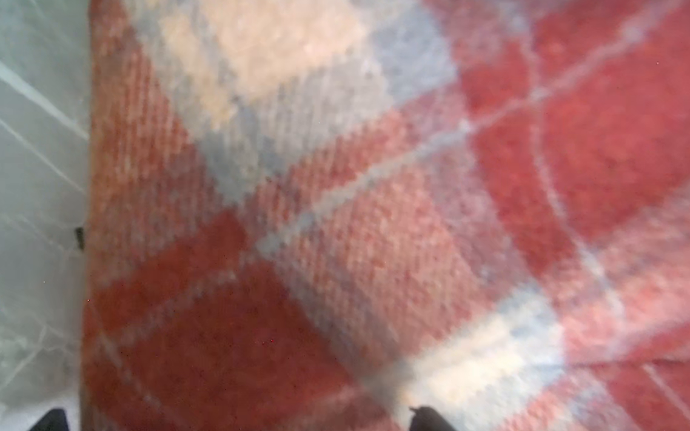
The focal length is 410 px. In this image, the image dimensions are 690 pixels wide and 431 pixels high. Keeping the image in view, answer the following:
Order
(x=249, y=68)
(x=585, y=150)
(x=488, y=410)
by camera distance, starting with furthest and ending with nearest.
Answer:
(x=488, y=410) > (x=585, y=150) > (x=249, y=68)

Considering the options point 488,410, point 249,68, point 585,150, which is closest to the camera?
point 249,68

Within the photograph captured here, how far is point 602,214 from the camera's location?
0.101 meters

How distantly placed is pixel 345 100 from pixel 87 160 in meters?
0.066

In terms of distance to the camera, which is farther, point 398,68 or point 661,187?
point 661,187

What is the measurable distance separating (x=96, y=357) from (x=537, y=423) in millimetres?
112

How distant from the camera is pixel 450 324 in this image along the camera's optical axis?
0.104m

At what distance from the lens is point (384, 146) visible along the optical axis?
81 millimetres

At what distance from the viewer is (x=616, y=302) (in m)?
0.113

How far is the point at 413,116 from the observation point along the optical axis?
81mm

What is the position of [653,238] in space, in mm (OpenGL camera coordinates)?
(63, -4, -106)

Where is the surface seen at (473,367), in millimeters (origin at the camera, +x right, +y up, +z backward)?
(29, -35, -112)

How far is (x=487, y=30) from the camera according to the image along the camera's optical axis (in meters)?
0.081

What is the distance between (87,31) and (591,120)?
11.0 cm

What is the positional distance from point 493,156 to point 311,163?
0.036 meters

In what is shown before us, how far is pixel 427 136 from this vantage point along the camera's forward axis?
83 mm

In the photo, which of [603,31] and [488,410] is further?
[488,410]

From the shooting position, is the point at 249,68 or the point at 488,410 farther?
the point at 488,410

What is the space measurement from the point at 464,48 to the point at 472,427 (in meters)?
0.087

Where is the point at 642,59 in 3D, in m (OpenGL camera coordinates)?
(0.052, 0.027, -0.090)

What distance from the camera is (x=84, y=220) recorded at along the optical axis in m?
0.092

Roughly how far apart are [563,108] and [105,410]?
111mm

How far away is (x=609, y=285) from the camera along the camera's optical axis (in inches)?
4.33
